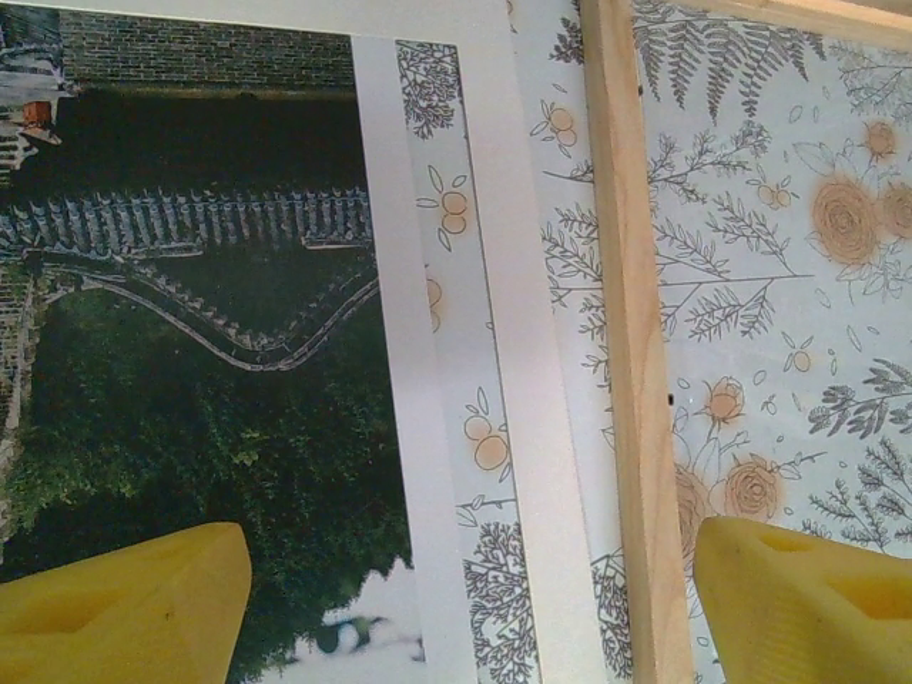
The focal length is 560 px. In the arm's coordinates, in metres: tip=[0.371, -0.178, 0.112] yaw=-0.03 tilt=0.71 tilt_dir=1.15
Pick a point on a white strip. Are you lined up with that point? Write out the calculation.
White strip: pixel (422, 448)
Where the gripper would land if lowered vertically: (380, 501)
Error right in the image ≈ 0.014 m
Error up in the image ≈ 0.017 m
Image right, in the arm's axes = (cos(yaw), sin(yaw)) = (cos(-0.03), sin(-0.03)) = (1.000, -0.030)
Image up, in the arm's axes = (-sin(yaw), cos(yaw)) = (0.030, 1.000)
Move = error right · image right + error up · image up = 0.014 · (1.000, -0.030) + 0.017 · (0.030, 1.000) = (0.015, 0.017) m
Goal = tip + move = (0.371, -0.178) + (0.015, 0.017) = (0.386, -0.161) m
Length of the move = √(0.015² + 0.017²) = 0.023 m
Lined up (within 0.02 m)? 0.023 ≥ 0.02, so no
